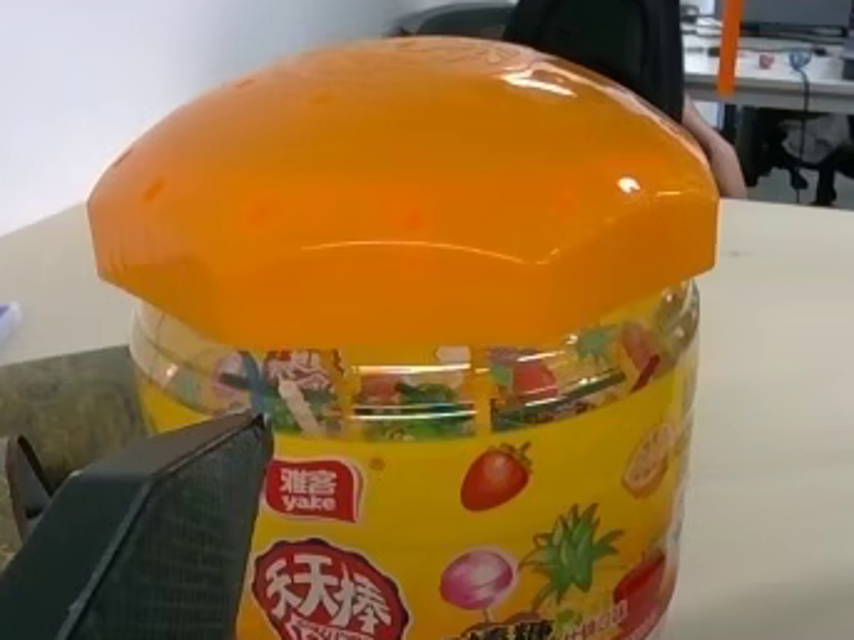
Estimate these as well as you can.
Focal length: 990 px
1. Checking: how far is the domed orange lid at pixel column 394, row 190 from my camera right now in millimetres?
Around 167 millimetres.
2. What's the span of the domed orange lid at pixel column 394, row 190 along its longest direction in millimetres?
Around 124 millimetres.
